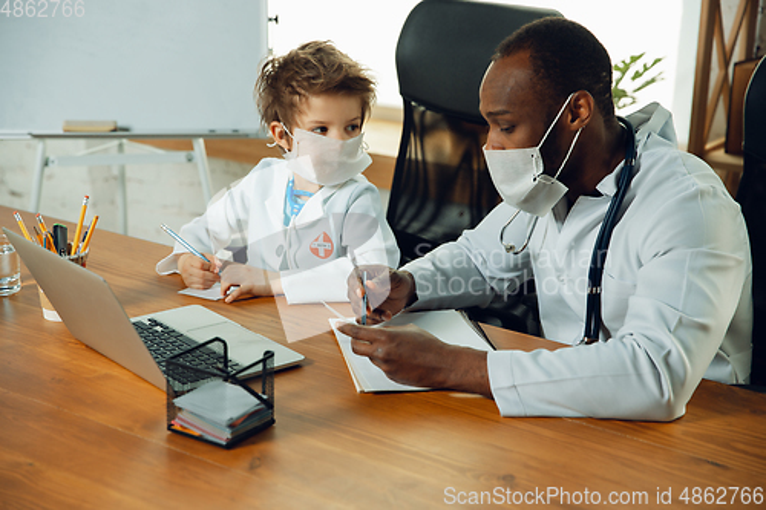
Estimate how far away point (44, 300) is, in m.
1.070
